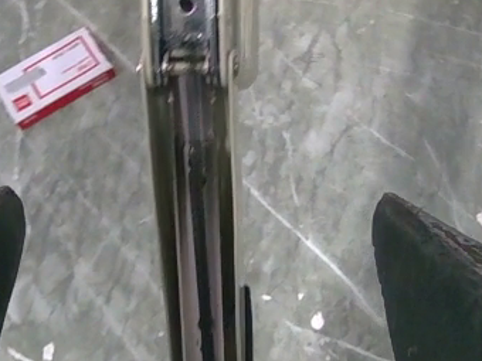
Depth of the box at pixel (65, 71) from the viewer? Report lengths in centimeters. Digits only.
38.3

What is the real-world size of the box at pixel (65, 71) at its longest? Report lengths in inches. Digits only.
2.7

